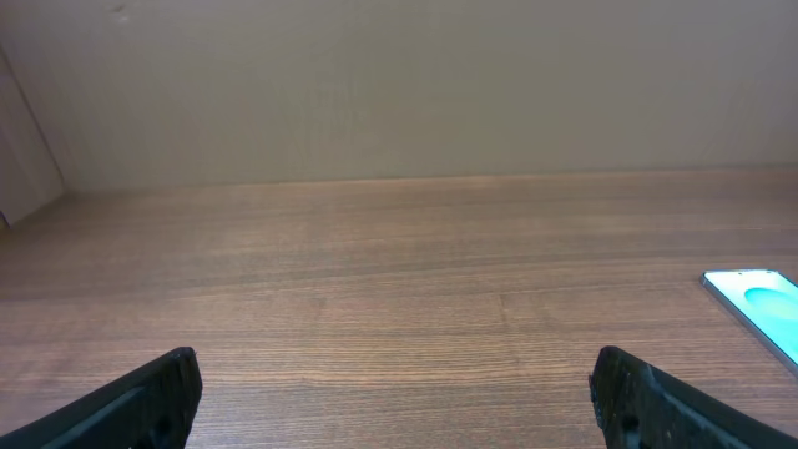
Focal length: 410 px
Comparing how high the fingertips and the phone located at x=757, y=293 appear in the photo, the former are lower.
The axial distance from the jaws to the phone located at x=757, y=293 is 22.3cm.
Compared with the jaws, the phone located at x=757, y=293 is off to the right.
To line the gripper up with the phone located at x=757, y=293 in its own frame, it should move 31.8cm right and 13.8cm down.
